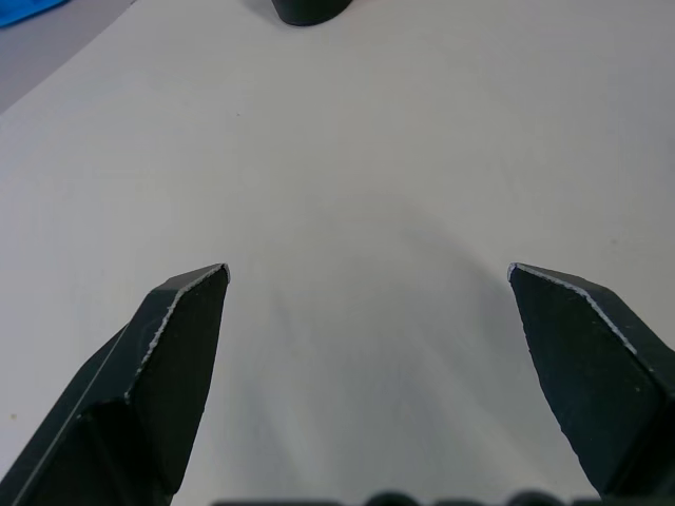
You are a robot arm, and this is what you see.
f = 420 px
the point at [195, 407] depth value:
3.0 in.
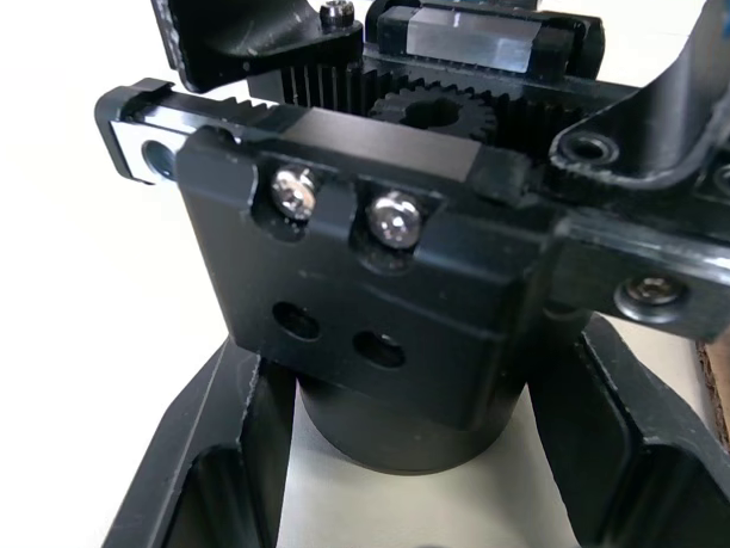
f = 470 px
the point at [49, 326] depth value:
4.3 in.
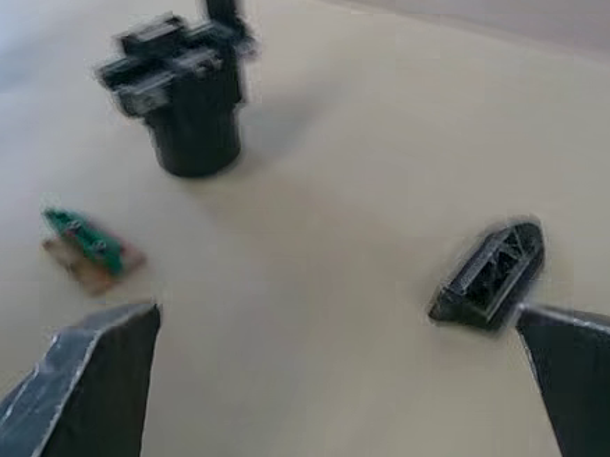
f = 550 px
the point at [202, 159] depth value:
10.9 in.
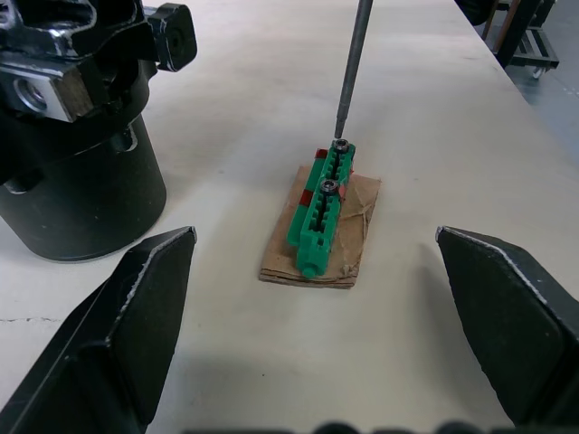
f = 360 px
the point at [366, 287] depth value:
4.0 in.
